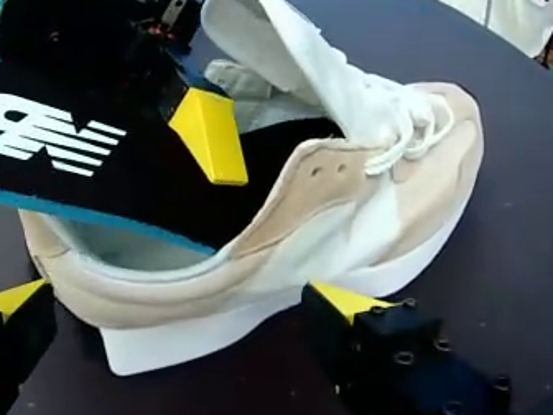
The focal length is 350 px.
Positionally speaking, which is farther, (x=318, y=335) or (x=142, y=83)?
(x=142, y=83)

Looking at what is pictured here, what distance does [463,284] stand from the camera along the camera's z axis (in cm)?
19.3

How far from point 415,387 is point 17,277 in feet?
0.89

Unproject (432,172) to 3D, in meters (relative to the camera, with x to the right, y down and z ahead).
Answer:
(0.081, -0.015, 0.167)

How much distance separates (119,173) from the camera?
98 mm

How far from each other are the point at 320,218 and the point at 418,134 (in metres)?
0.07

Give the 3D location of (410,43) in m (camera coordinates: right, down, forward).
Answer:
(0.174, -0.183, 0.367)

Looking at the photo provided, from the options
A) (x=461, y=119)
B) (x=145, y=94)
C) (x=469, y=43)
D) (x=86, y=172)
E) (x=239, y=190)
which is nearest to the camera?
(x=86, y=172)

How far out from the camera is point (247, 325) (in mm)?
180

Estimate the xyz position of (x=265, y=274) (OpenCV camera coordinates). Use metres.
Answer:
(-0.003, 0.026, 0.137)

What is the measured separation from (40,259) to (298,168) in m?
0.11

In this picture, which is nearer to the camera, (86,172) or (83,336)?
(86,172)

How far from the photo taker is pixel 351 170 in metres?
0.14

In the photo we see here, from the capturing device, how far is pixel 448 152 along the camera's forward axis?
171 millimetres

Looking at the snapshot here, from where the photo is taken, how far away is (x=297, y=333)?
0.19 metres

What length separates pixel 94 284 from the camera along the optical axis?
0.386 feet

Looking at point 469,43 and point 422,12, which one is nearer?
point 469,43

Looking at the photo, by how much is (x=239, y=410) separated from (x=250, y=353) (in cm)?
3.4

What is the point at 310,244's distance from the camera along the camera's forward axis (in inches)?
5.56

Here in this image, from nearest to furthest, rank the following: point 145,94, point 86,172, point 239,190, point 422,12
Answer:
point 86,172, point 239,190, point 145,94, point 422,12

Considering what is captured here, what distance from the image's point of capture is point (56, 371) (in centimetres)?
16.9

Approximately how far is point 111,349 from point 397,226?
15.6 centimetres

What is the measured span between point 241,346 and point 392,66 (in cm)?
30.6
